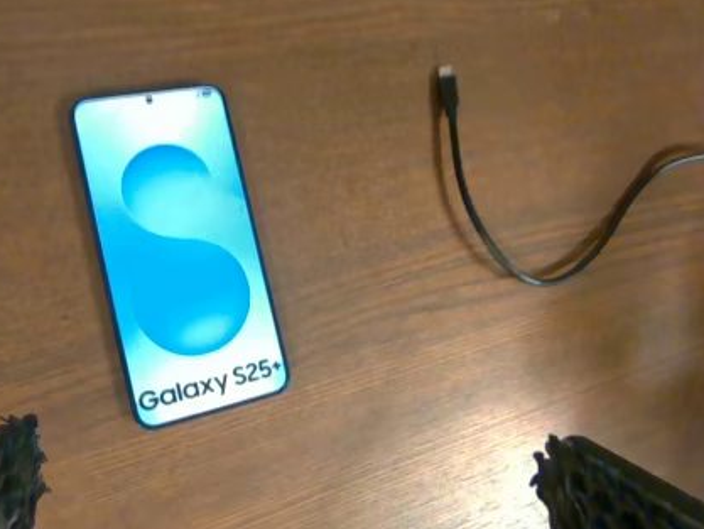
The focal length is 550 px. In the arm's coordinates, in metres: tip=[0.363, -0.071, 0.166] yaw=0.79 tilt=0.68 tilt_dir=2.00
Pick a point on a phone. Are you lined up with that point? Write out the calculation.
Phone: pixel (179, 250)
Spot straight below the gripper: (197, 395)
Offset right in the image ≈ -0.011 m
Offset up in the image ≈ 0.069 m
Image right, in the arm's axes = (cos(yaw), sin(yaw)) = (cos(0.79), sin(0.79)) = (0.704, 0.710)
Image up, in the arm's axes = (-sin(yaw), cos(yaw)) = (-0.710, 0.704)
Move = offset right × image right + offset up × image up = -0.011 × (0.704, 0.710) + 0.069 × (-0.710, 0.704) = (-0.057, 0.041) m
Goal = tip + move = (0.363, -0.071) + (-0.057, 0.041) = (0.306, -0.030) m
Length of the move = √((-0.057)² + 0.041²) = 0.070 m
Lined up (within 0.02 m)? 0.070 ≥ 0.02, so no
